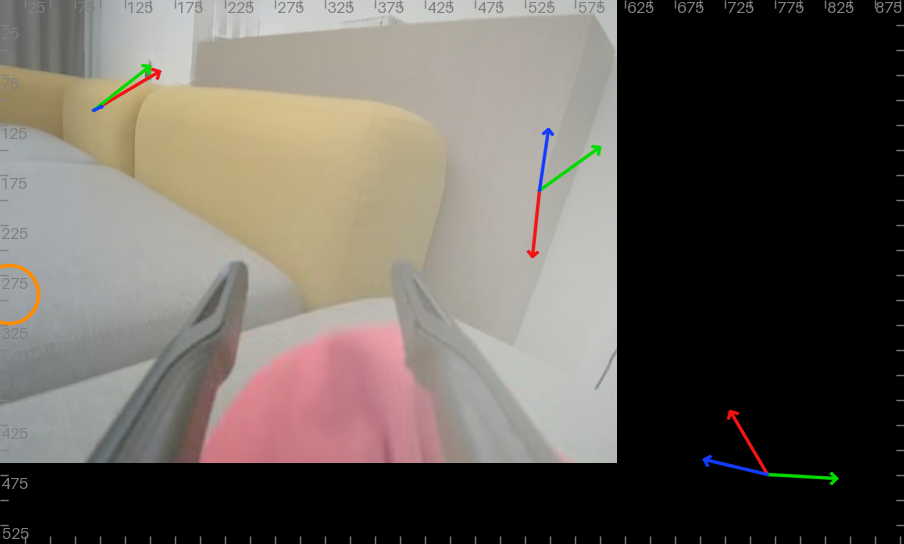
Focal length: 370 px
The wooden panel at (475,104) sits 30.7 in from the camera.
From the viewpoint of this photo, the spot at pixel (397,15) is 47.3 in away.
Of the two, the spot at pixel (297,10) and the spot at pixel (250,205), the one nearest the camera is the spot at pixel (250,205).
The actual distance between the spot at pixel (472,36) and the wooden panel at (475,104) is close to 5.6 in.
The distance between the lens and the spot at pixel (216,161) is 38.2 in.
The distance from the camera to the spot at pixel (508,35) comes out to 28.6 in.
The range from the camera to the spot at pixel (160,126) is 48.6 in.
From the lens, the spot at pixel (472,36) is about 30.7 in away.
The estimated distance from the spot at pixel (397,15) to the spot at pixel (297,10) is 20.5 in.
